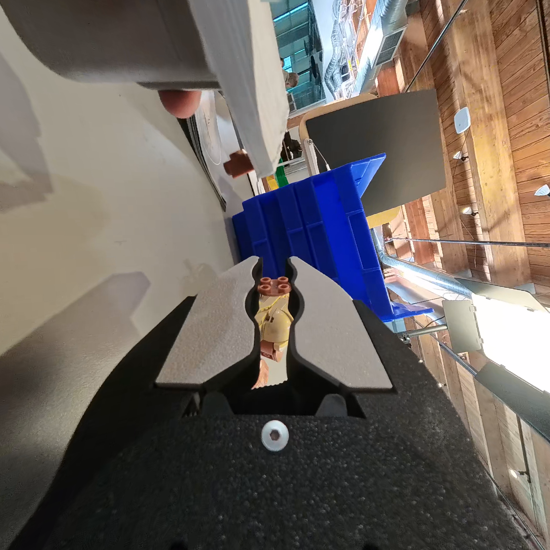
- What is the distance between the camera and pixel (499, 319) in inches?
- Approximately 23.8 inches
- Which is the far one, pixel (178, 362) or pixel (484, 413)?
- Pixel (484, 413)
- Could you check if pixel (382, 358) is closer to the camera than 1.2 inches? Yes or no?
- No
